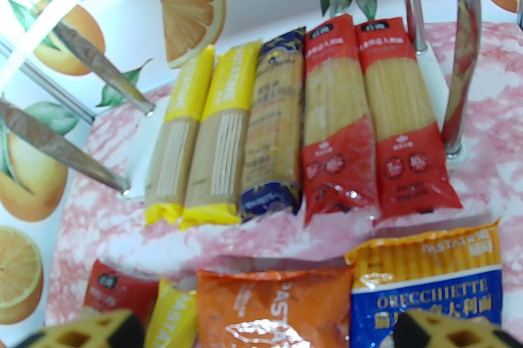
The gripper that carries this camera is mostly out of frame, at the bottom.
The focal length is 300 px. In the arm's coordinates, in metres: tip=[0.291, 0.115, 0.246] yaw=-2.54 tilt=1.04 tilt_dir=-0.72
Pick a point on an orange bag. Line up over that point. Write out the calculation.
Orange bag: at (273, 330)
Spot straight below the gripper: (356, 335)
Gap right in the picture ~ -0.081 m
Gap up in the picture ~ 0.012 m
Picture right, in the arm's axes = (cos(yaw), sin(yaw)) = (cos(-2.54), sin(-2.54)) = (-0.824, -0.566)
Picture up, in the arm's axes = (-sin(yaw), cos(yaw)) = (0.566, -0.824)
Move = gap right * picture right + gap up * picture up = -0.081 * (-0.824, -0.566) + 0.012 * (0.566, -0.824) = (0.074, 0.036) m
New position = tip + move = (0.291, 0.115) + (0.074, 0.036) = (0.365, 0.151) m
Length of the move = sqrt(0.074**2 + 0.036**2) = 0.082 m
Lined up already (within 0.02 m)? 0.082 >= 0.02, so no
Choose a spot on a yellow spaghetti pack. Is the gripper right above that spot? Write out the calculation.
Yellow spaghetti pack: at (167, 176)
Spot straight below the gripper: (356, 335)
Gap right in the picture ~ -0.191 m
Gap up in the picture ~ 0.188 m
Picture right, in the arm's axes = (cos(yaw), sin(yaw)) = (cos(-2.54), sin(-2.54)) = (-0.824, -0.566)
Picture up, in the arm's axes = (-sin(yaw), cos(yaw)) = (0.566, -0.824)
Move = gap right * picture right + gap up * picture up = -0.191 * (-0.824, -0.566) + 0.188 * (0.566, -0.824) = (0.264, -0.047) m
New position = tip + move = (0.291, 0.115) + (0.264, -0.047) = (0.555, 0.068) m
Length of the move = sqrt(0.264**2 + (-0.047)**2) = 0.268 m
Lined up (within 0.02 m)? 0.268 >= 0.02, so no
